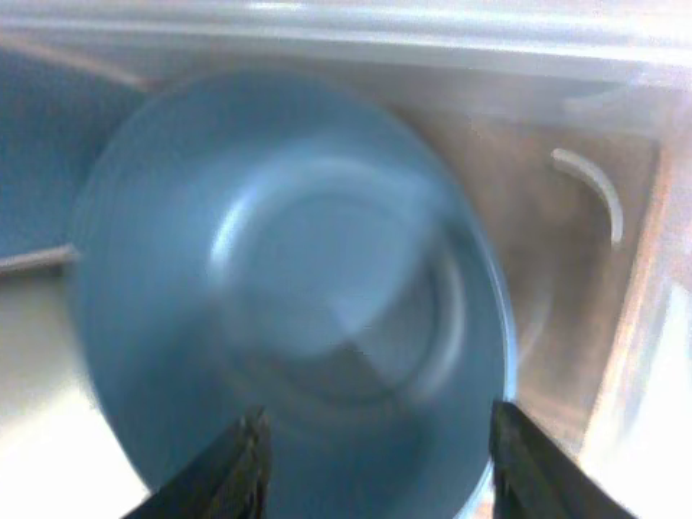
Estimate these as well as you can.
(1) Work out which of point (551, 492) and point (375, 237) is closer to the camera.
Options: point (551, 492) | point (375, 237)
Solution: point (551, 492)
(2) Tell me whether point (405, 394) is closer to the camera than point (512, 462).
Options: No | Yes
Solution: No
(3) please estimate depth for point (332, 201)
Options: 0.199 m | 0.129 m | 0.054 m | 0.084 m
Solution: 0.199 m
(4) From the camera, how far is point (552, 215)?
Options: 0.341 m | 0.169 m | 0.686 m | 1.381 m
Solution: 0.169 m
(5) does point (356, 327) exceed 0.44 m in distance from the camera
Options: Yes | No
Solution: No
